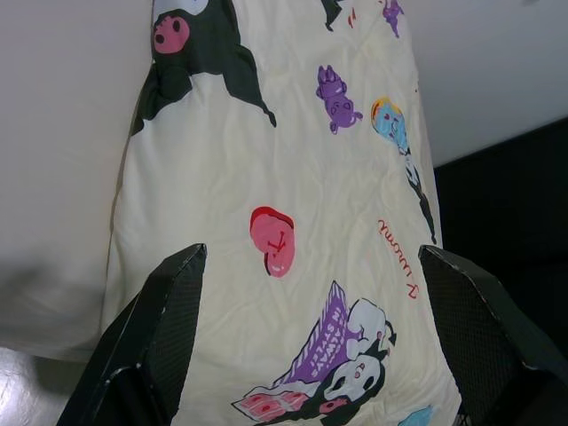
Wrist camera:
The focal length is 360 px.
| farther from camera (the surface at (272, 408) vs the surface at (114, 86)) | The surface at (272, 408) |
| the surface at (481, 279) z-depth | 8.3 cm |
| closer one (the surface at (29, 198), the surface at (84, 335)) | The surface at (29, 198) |
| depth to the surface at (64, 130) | 27.3 cm |
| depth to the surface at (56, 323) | 28.9 cm |
